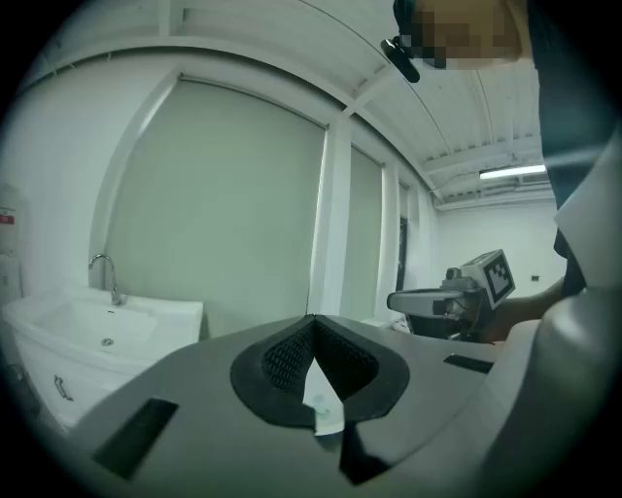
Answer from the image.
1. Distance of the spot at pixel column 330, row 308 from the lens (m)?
1.17
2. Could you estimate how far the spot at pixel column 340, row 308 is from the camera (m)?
1.45
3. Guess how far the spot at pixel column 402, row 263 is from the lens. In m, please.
2.30
